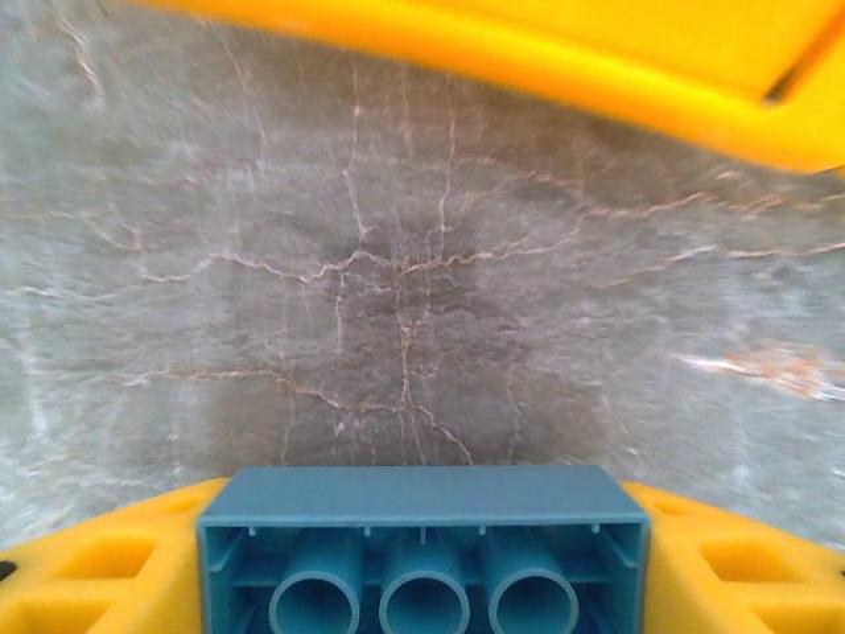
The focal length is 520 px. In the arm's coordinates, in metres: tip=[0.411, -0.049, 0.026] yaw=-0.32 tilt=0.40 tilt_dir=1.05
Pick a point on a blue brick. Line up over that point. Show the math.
Blue brick: at (423, 502)
Spot straight below the gripper: (422, 510)
Offset right in the image ≈ -0.002 m
Offset up in the image ≈ 0.008 m
Image right, in the arm's axes = (cos(yaw), sin(yaw)) = (cos(-0.32), sin(-0.32)) = (0.949, -0.315)
Image up, in the arm's axes = (-sin(yaw), cos(yaw)) = (0.315, 0.949)
Move = offset right × image right + offset up × image up = -0.002 × (0.949, -0.315) + 0.008 × (0.315, 0.949) = (0.001, 0.008) m
Goal = tip + move = (0.411, -0.049) + (0.001, 0.008) = (0.412, -0.041) m
Length of the move = √(0.001² + 0.008²) = 0.008 m
Lined up before the move (within 0.02 m)? 0.008 < 0.02, so yes
